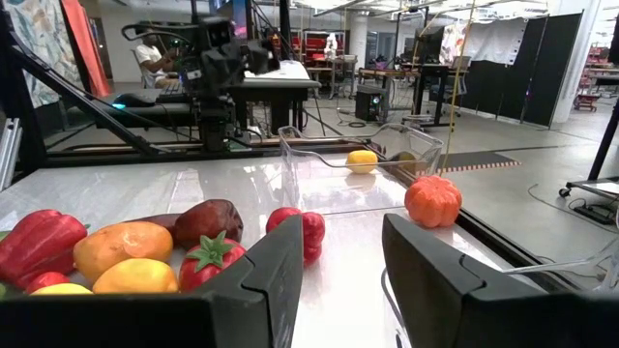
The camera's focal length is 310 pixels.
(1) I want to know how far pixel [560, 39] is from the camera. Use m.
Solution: About 5.027 m from the camera.
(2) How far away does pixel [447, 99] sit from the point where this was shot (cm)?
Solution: About 572.0 cm from the camera.
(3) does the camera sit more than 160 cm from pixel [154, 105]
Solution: No.
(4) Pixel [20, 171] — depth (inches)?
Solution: That's 25.5 in.
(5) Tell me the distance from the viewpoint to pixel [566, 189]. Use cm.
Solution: Somewhere near 294.1 cm.
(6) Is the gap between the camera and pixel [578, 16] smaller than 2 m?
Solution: No.
